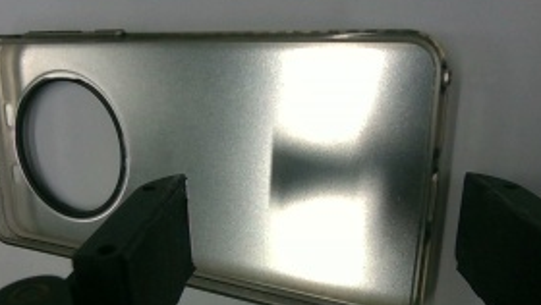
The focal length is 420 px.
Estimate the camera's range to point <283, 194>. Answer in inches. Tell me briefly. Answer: 5.0 in from the camera.
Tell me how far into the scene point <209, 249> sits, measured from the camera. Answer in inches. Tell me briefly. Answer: 5.6 in from the camera.
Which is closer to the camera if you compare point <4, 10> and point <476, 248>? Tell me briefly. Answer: I'd say point <476, 248>.
